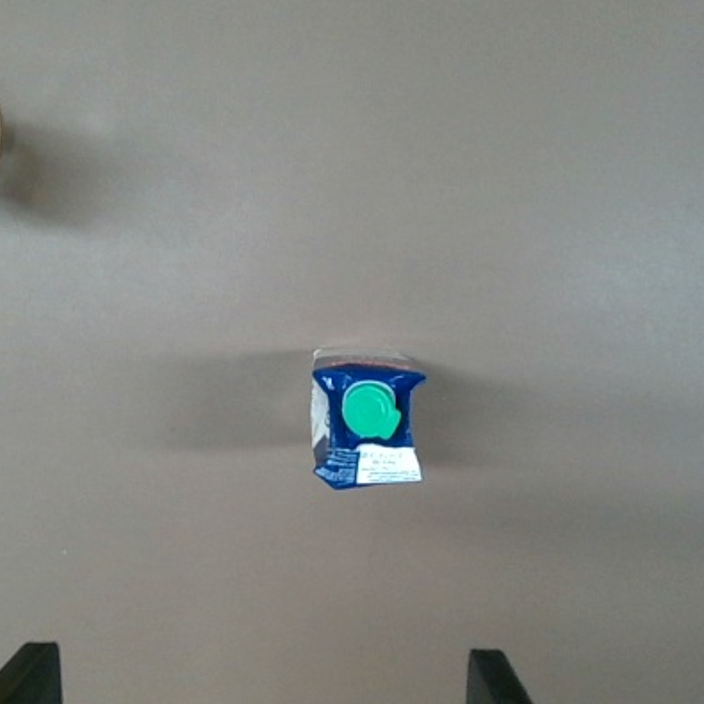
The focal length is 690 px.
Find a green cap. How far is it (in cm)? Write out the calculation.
Position in the image: (371, 414)
Opposite edges: (343, 410), (398, 410)
Apparent size = 398 - 343 = 55 px
Real size ≈ 3.3 cm
Depth = focal length * real size / apparent size = 690 * 3.3 / 55 = 41.4 cm
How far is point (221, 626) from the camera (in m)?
0.65
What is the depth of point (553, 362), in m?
0.61
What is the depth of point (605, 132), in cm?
57.4
